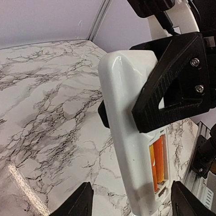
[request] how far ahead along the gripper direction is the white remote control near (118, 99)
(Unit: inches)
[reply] 0.5 in
